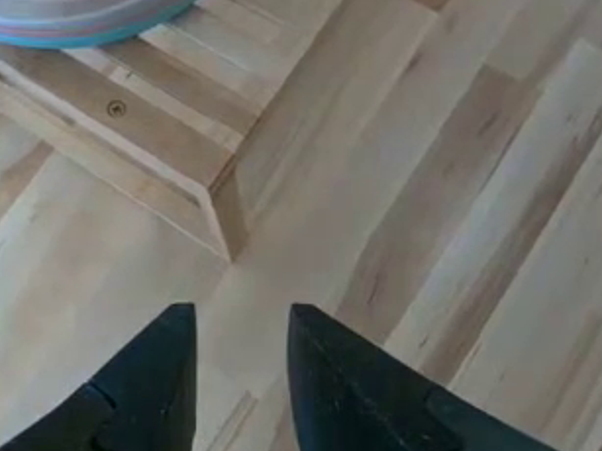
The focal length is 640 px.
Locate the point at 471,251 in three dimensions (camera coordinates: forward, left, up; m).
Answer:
(0.436, -0.108, -0.017)

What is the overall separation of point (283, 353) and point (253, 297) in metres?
0.04

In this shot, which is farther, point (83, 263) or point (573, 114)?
point (573, 114)

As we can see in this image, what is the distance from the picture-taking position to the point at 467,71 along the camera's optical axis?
0.47 metres

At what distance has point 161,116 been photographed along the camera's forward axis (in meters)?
0.27

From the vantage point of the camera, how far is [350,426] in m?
0.08

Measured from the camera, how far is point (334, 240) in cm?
43.5

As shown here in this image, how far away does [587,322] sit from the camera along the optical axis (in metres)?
0.43

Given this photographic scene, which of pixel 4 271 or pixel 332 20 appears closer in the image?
pixel 332 20

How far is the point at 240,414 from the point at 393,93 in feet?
0.80

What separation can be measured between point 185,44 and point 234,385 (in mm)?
225

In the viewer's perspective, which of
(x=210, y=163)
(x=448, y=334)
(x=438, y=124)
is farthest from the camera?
(x=438, y=124)

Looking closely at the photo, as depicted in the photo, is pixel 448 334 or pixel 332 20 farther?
pixel 448 334

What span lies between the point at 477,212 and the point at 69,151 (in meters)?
0.29

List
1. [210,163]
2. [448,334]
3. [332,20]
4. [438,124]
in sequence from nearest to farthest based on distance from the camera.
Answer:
[210,163] < [332,20] < [448,334] < [438,124]

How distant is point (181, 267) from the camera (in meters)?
0.43

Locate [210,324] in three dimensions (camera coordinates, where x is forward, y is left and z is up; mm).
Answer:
(418, 61, -66)

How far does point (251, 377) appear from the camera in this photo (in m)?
0.41

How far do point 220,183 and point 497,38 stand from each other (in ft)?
0.94

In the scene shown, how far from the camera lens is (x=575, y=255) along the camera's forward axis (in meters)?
0.44

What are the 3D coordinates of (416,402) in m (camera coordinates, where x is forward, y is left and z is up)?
(0.074, -0.012, -0.020)

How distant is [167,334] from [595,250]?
0.41 meters

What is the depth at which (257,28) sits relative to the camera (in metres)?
0.28
